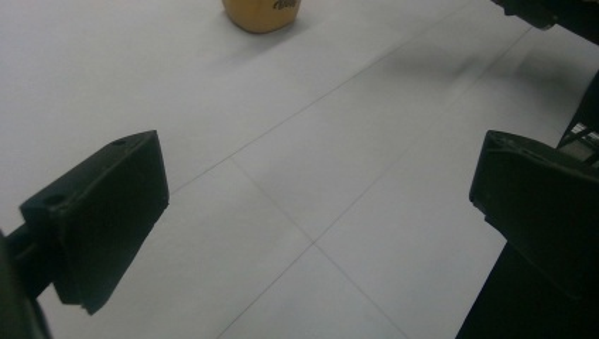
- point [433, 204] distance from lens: 25.3 centimetres
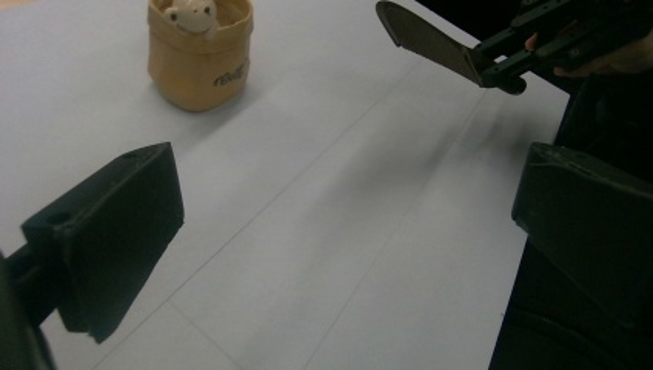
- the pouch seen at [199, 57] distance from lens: 24.8 centimetres
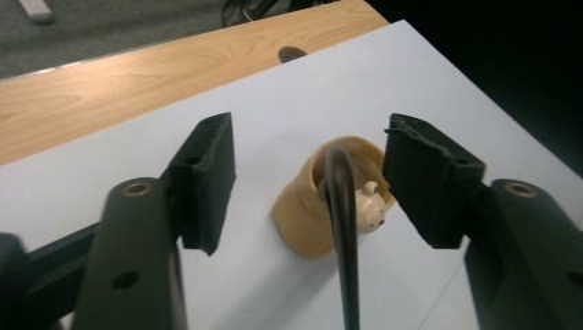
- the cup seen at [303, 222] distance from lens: 21.9 centimetres
